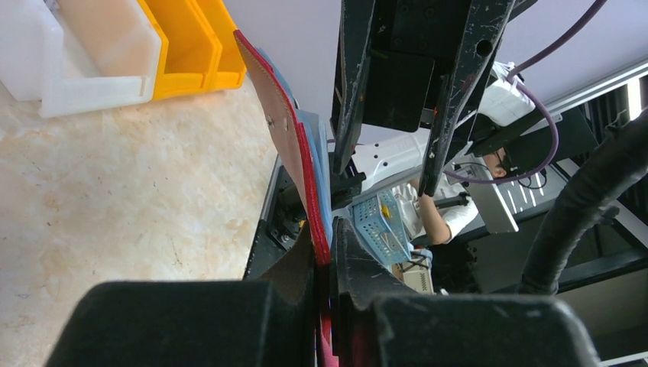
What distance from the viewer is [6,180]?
233mm

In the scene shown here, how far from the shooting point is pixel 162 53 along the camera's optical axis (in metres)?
0.342

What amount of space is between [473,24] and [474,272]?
4.729 meters

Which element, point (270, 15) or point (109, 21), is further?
point (270, 15)

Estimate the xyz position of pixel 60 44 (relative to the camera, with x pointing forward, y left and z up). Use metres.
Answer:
(0.235, 0.194, 0.100)

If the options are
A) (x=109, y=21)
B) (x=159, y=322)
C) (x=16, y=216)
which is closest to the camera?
(x=159, y=322)

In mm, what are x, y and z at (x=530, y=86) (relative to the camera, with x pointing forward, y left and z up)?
(786, -484, 234)

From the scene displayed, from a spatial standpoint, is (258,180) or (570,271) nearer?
(258,180)

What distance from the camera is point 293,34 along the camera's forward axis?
721 mm

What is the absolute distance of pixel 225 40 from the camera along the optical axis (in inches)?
21.56

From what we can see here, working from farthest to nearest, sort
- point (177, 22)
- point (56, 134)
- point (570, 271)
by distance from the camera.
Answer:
point (570, 271)
point (177, 22)
point (56, 134)

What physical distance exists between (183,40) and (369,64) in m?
0.354

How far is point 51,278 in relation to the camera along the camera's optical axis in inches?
9.13

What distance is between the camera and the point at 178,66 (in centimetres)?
45.6

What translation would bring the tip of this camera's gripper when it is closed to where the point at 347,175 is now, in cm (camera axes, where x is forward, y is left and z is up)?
(38.2, -2.9, 3.2)

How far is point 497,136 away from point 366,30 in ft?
1.339

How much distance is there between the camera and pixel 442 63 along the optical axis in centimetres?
19.8

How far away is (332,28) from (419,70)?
57.8 cm

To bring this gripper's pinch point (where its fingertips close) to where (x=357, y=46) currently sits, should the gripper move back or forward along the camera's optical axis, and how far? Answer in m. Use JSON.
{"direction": "forward", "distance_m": 0.030}

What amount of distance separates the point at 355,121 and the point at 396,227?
93.7 centimetres

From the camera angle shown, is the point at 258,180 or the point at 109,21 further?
the point at 258,180

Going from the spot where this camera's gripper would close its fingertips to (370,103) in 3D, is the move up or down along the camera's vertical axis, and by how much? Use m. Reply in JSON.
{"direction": "up", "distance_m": 0.074}

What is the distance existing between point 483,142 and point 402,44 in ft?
1.239

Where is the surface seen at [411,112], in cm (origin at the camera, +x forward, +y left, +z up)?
(21.9, -5.4, 4.7)

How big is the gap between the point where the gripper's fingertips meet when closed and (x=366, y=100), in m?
0.109

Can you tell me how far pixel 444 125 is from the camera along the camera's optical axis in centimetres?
16.5

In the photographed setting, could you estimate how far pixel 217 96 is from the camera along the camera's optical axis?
1.828ft
